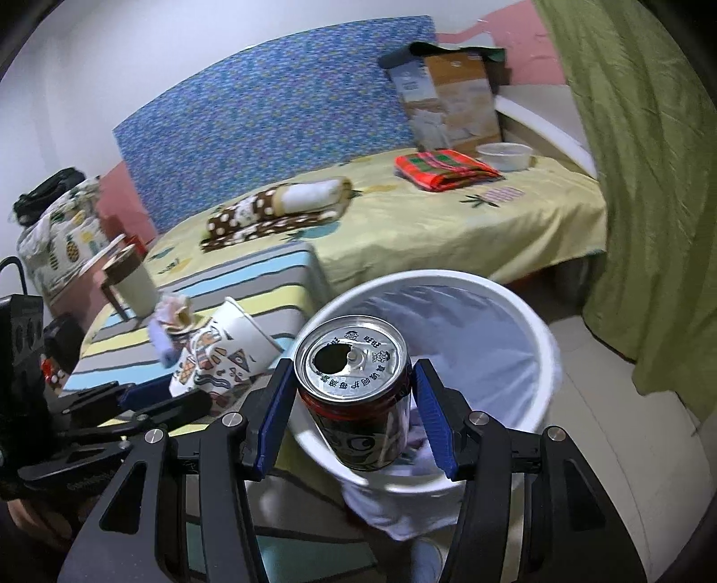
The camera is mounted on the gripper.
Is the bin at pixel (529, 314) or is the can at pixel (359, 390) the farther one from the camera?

Between the bin at pixel (529, 314) and the can at pixel (359, 390), the more distant from the lens is the bin.

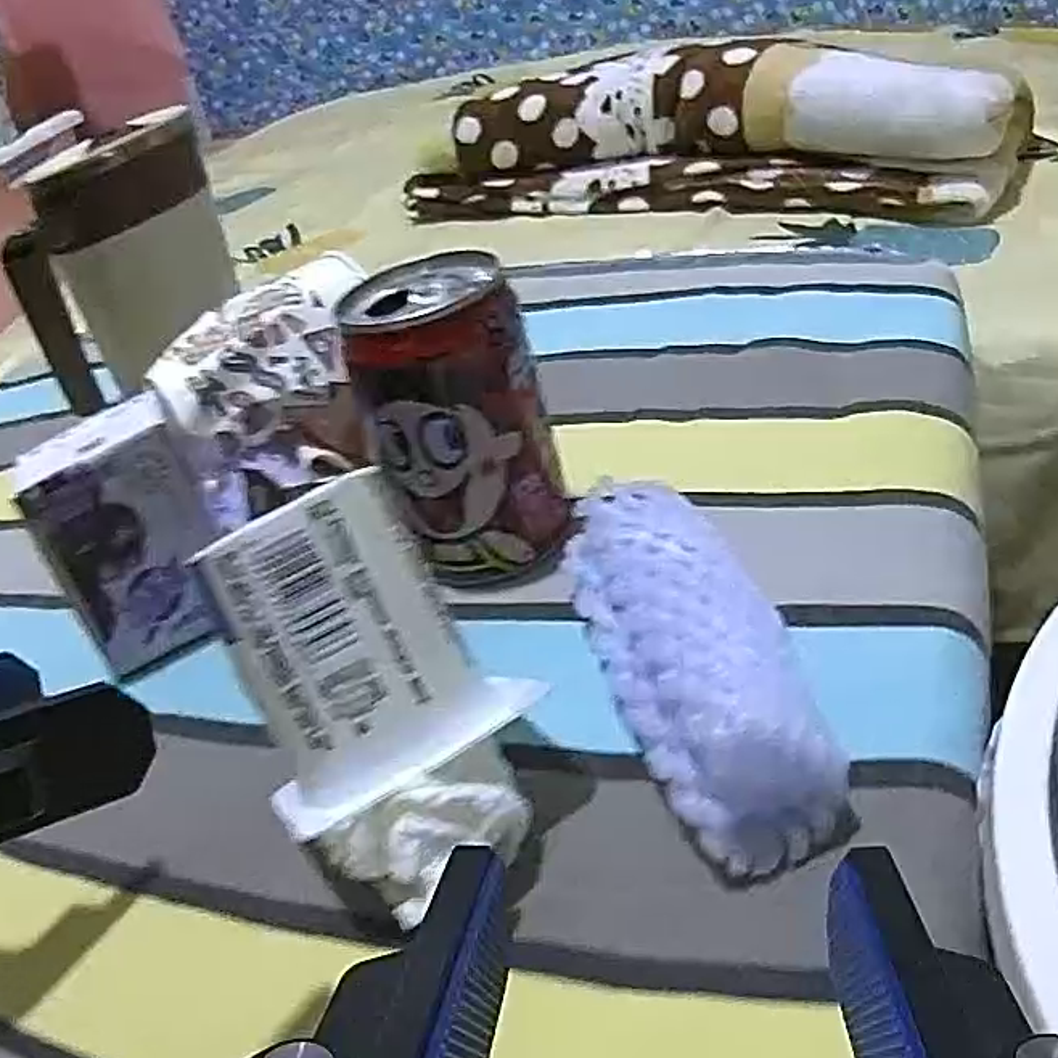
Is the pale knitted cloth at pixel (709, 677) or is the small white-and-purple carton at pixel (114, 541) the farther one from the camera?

Between the pale knitted cloth at pixel (709, 677) and the small white-and-purple carton at pixel (114, 541), the more distant from the lens is the small white-and-purple carton.

